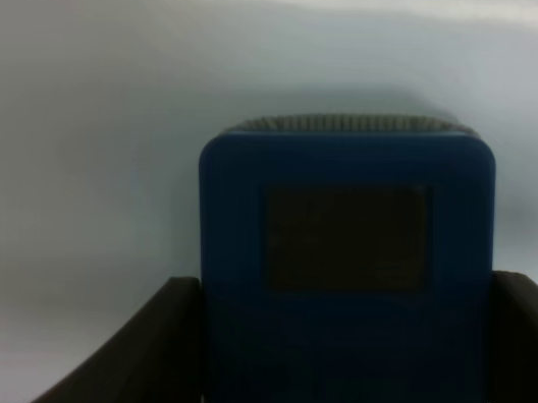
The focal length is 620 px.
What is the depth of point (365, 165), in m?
0.115
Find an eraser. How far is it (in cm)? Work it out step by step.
Location: (346, 241)
Endpoints: (202, 270), (490, 270)
Size in pixels = 490 - 202 = 288 px
Real size: about 5.4 cm
Depth = focal length * real size / size in pixels = 620 * 5.4 / 288 = 11.6 cm
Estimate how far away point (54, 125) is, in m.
0.137
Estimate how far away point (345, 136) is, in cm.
11.6
